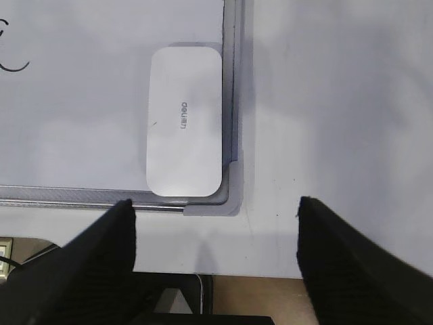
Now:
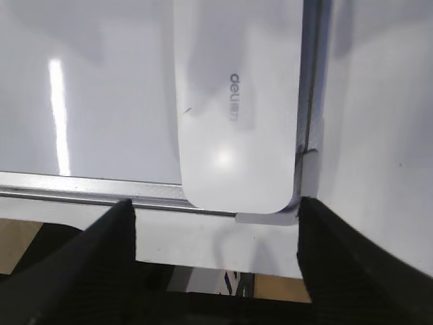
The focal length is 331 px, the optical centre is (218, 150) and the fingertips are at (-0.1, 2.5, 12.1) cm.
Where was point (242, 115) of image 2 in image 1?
[188, 126]
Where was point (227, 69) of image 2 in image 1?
[179, 99]
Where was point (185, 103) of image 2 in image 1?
[152, 119]
